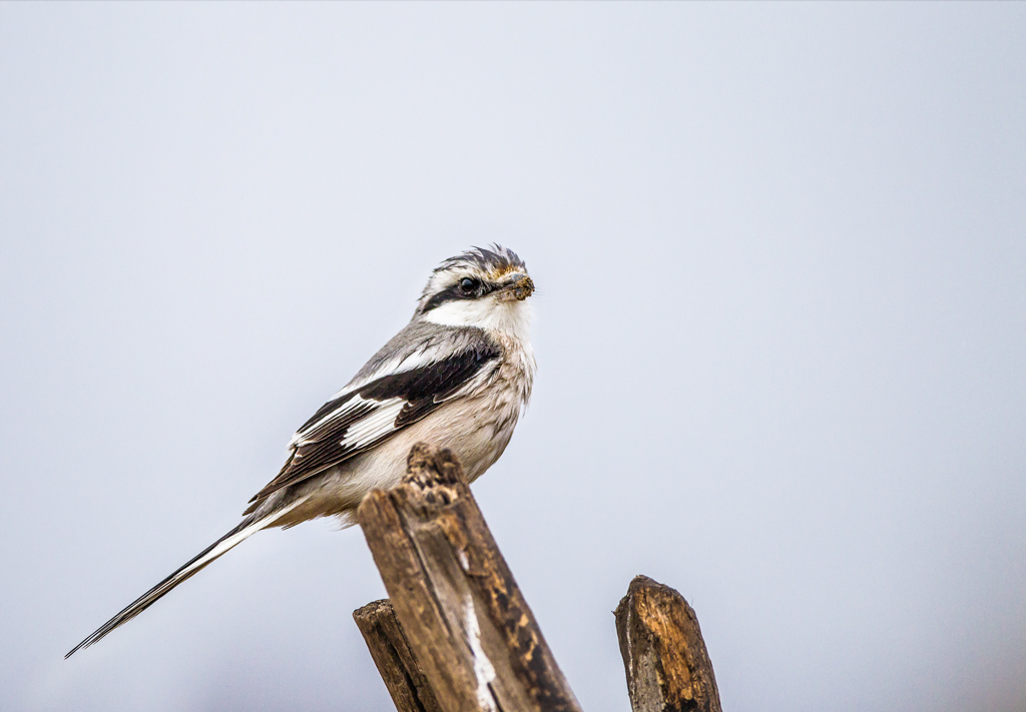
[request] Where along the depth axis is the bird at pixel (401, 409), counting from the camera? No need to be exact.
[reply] 39 centimeters
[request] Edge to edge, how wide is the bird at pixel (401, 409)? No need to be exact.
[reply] 6 centimeters
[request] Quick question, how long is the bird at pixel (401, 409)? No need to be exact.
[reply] 23 centimeters
